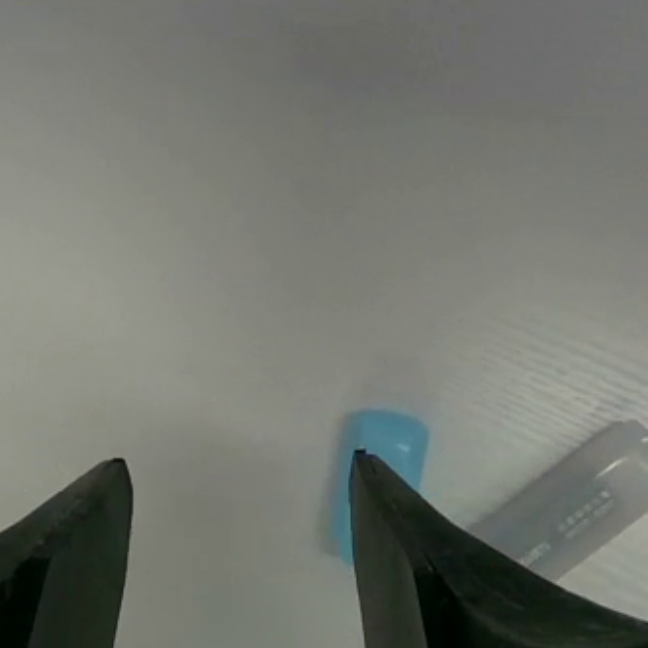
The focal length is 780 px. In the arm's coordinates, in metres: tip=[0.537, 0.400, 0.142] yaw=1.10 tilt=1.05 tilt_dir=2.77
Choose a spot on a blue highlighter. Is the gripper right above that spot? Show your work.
Blue highlighter: at (394, 435)
Going straight down, the gripper lands at: (308, 483)
Error right in the picture ≈ 0.027 m
Error up in the picture ≈ 0.014 m
Picture right, in the arm's axes = (cos(yaw), sin(yaw)) = (cos(1.10), sin(1.10)) = (0.454, 0.891)
Picture up, in the arm's axes = (-sin(yaw), cos(yaw)) = (-0.891, 0.454)
Move = error right × picture right + error up × picture up = 0.027 × (0.454, 0.891) + 0.014 × (-0.891, 0.454) = (0.000, 0.030) m
Goal = tip + move = (0.537, 0.400) + (0.000, 0.030) = (0.537, 0.430) m
Length of the move = √(0.000² + 0.030²) = 0.030 m
Lined up (within 0.02 m)? 0.030 ≥ 0.02, so no
